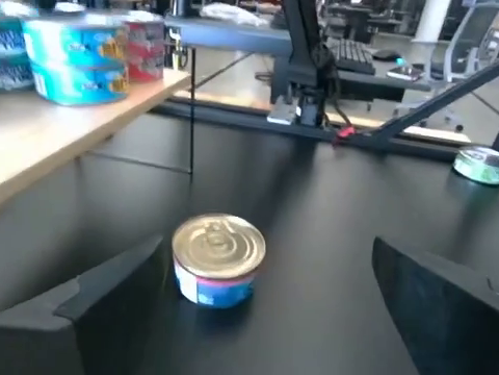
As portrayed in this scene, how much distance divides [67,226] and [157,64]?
0.689 feet

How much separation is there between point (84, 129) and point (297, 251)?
0.809 feet

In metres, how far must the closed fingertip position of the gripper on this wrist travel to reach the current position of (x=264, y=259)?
0.257

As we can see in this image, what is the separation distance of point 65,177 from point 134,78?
0.641ft

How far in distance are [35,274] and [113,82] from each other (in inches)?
7.72

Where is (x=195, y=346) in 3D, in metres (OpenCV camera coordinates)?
(-0.043, 0.127, 0.267)

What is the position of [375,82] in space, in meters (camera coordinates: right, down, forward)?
(0.336, -0.281, 0.906)

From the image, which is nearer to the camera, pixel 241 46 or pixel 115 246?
pixel 115 246

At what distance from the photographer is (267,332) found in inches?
11.21

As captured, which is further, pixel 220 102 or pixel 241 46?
pixel 241 46

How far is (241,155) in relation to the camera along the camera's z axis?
56.7 centimetres

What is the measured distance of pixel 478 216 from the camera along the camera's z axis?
18.62 inches

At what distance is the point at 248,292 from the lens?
1.010 feet

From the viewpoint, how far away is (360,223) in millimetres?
433

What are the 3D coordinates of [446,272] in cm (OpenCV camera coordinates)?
(4.5, 2.0, 7.8)

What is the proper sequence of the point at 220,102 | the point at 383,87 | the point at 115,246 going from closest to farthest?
the point at 115,246
the point at 220,102
the point at 383,87

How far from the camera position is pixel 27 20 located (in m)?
0.267

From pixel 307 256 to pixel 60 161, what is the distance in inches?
10.21

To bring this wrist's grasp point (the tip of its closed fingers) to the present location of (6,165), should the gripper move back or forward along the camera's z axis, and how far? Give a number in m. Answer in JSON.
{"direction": "forward", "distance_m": 0.087}

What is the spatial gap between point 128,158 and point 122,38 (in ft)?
0.847

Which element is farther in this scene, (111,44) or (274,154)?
(274,154)

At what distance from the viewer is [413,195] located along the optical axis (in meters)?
0.510

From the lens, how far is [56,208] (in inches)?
15.70

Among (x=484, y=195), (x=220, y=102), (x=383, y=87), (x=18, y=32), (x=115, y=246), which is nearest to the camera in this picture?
(x=18, y=32)

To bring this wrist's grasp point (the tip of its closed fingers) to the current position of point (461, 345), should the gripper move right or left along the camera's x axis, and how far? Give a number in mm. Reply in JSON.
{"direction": "right", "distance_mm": 37}

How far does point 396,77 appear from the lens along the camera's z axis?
2.986 ft

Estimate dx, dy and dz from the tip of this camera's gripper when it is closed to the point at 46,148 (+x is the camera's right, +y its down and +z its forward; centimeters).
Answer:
(-14.4, -4.6, 11.1)
